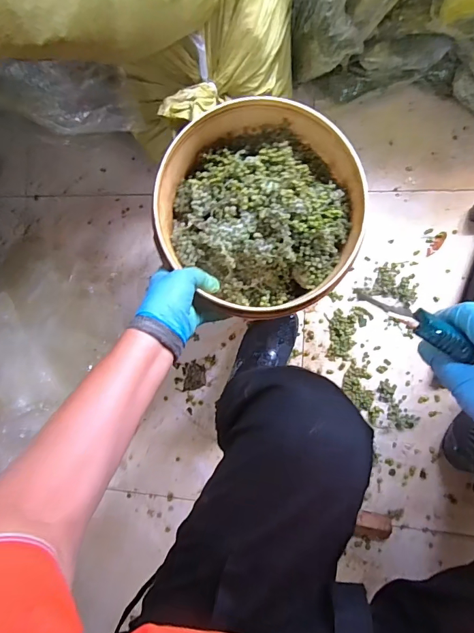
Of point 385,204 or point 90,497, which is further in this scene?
point 385,204

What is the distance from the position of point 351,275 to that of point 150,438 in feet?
1.65

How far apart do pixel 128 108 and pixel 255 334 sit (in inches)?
17.28

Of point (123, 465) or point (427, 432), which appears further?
point (123, 465)

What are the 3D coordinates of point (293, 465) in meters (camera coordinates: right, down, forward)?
(0.041, 0.109, 0.284)

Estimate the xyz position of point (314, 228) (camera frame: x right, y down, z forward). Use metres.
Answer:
(0.094, -0.107, 0.471)

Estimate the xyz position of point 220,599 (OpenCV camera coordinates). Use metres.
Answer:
(-0.013, 0.213, 0.292)

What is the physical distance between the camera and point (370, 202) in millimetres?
714

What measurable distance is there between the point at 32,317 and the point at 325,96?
0.65 meters

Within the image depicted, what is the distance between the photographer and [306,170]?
49.5cm

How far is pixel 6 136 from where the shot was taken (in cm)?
84.1

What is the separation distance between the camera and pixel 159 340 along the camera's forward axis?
400 millimetres

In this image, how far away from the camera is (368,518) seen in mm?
683

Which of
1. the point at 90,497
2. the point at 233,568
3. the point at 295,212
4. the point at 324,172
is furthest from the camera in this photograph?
the point at 324,172

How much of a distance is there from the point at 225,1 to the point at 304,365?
56.4 cm

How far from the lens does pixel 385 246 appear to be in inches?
27.77

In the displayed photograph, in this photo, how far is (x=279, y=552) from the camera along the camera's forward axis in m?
0.29

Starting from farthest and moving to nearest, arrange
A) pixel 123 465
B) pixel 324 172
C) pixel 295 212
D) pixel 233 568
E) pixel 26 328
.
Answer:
pixel 123 465, pixel 26 328, pixel 324 172, pixel 295 212, pixel 233 568

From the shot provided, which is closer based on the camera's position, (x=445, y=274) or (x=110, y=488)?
(x=445, y=274)

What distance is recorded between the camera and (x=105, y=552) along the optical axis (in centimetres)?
77.5

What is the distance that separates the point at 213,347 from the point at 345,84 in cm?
52.8

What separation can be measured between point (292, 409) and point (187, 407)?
0.50 meters

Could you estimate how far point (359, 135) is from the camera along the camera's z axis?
71.7 centimetres
